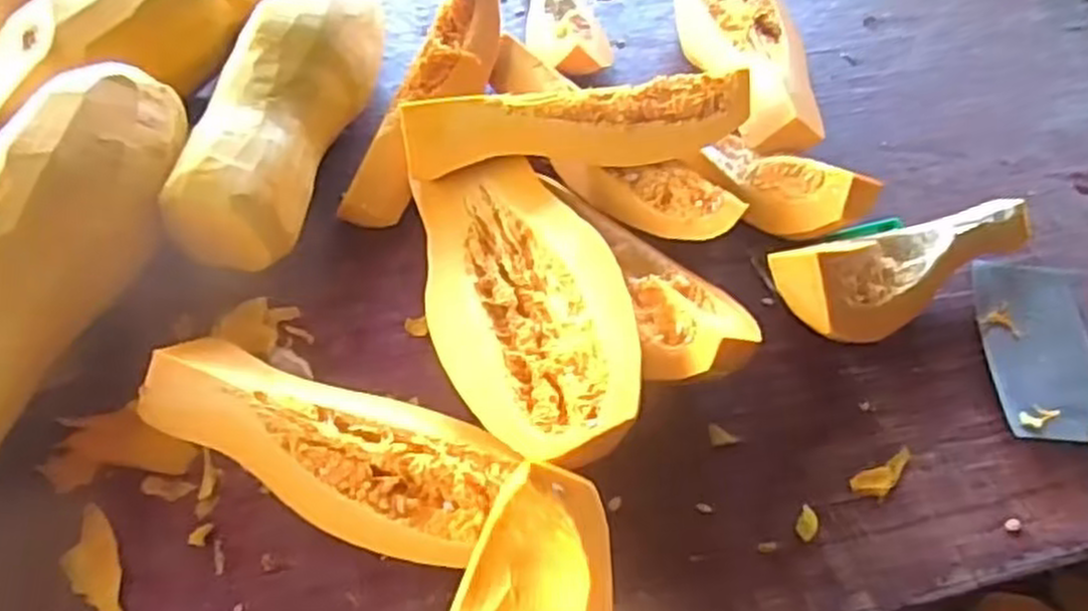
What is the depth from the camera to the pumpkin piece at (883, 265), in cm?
68.3
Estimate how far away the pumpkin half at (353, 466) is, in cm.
58.3
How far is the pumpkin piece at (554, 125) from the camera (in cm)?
72.2
